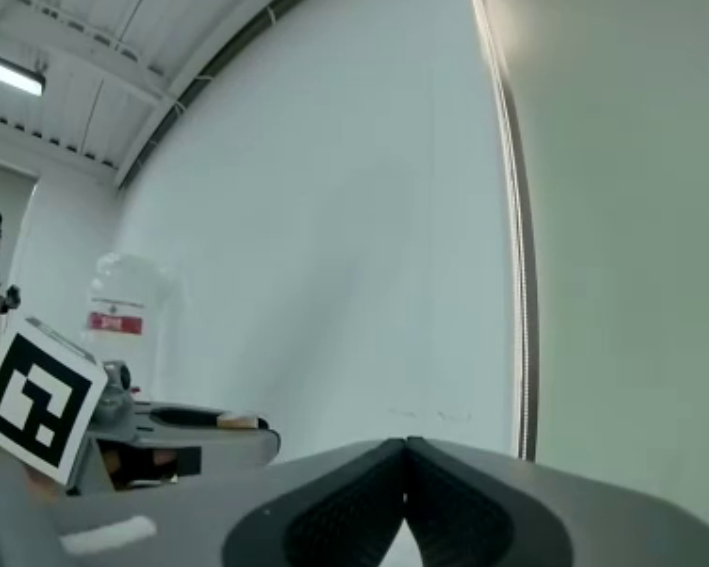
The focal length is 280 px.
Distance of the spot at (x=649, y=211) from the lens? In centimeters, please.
31.4 centimeters

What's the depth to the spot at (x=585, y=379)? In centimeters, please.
33.3 centimeters

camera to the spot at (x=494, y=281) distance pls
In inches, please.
12.2 inches

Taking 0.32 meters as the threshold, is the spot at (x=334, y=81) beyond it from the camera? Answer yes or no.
Yes

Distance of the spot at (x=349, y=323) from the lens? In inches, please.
17.0 inches

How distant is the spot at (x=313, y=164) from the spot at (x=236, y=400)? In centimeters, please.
52.5 centimeters

